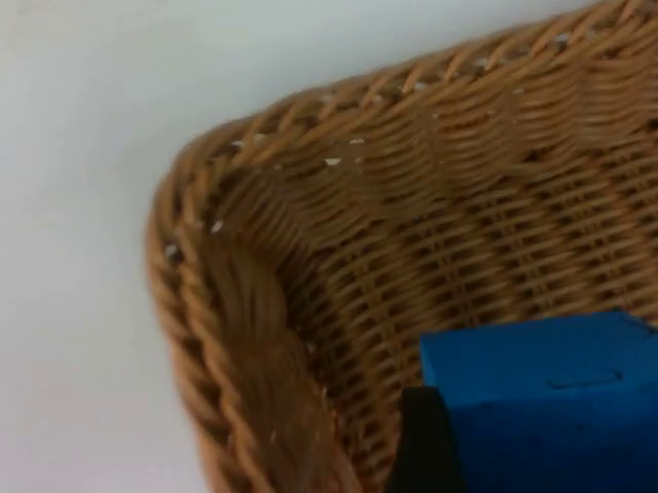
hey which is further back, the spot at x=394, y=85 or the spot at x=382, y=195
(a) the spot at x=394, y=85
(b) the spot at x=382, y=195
(b)

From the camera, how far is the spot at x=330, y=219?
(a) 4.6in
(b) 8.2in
(b)

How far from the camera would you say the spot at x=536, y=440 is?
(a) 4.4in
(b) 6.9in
(a)

